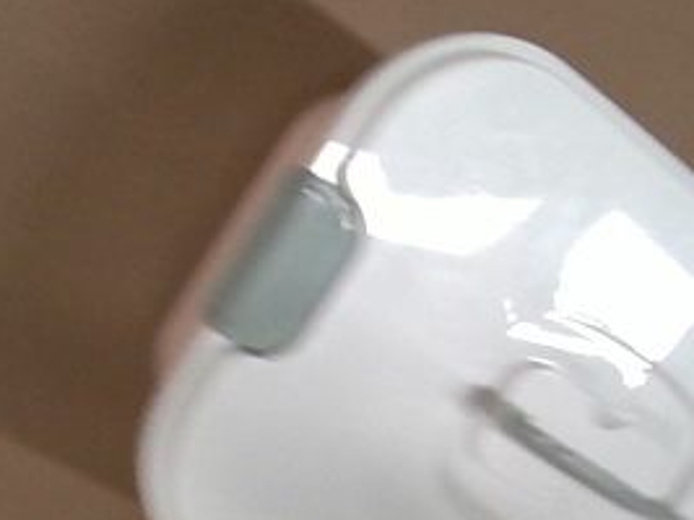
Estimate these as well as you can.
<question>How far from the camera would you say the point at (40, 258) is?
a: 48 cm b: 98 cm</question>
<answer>a</answer>
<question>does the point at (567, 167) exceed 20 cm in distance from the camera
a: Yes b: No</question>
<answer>a</answer>
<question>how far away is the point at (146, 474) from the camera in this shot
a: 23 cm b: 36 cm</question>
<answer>b</answer>
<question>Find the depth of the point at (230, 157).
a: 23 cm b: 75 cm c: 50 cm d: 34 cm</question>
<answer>c</answer>
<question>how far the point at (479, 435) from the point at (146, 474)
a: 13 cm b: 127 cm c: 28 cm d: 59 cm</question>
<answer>a</answer>
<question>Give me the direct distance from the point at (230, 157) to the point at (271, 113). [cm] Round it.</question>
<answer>3 cm.</answer>
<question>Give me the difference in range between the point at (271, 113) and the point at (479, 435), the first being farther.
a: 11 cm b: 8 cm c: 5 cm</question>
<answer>a</answer>
